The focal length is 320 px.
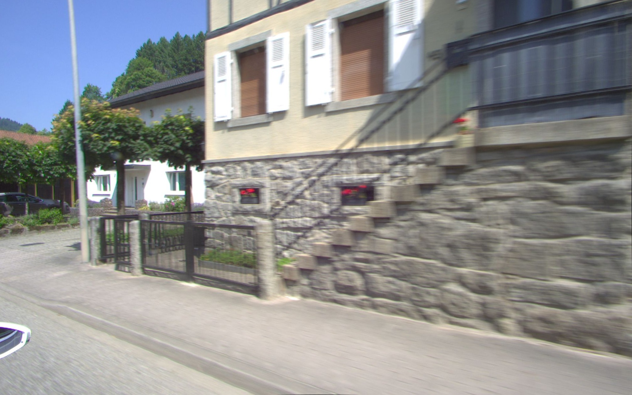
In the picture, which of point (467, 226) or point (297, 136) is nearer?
point (467, 226)

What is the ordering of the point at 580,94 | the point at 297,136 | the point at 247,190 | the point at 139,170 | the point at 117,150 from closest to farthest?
the point at 580,94, the point at 297,136, the point at 247,190, the point at 117,150, the point at 139,170

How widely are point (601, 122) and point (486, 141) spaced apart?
2.83ft

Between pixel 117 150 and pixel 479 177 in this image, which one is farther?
pixel 117 150

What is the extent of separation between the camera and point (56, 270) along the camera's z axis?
6971mm

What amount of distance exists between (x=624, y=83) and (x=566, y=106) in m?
0.40

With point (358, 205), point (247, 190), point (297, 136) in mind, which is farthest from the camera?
point (247, 190)

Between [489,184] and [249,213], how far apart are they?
4542 mm

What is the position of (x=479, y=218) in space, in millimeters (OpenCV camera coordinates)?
(1658, 142, 3277)

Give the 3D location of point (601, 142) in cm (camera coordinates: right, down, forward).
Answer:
(244, -50, 276)

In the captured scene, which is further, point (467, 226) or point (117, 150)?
point (117, 150)

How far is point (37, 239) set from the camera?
38.3 feet

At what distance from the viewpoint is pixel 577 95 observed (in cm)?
282

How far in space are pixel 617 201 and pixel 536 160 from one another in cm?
67

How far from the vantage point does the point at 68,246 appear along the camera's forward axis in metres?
9.86

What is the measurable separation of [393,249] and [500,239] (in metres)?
1.10

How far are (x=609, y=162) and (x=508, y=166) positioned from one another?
74cm

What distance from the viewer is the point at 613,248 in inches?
109

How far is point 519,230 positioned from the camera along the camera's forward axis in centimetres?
311

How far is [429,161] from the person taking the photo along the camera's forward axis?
4639 millimetres

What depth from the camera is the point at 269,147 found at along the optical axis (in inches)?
248

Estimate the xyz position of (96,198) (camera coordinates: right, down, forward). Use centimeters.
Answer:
(-1507, -30, 2213)

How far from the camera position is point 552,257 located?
299cm
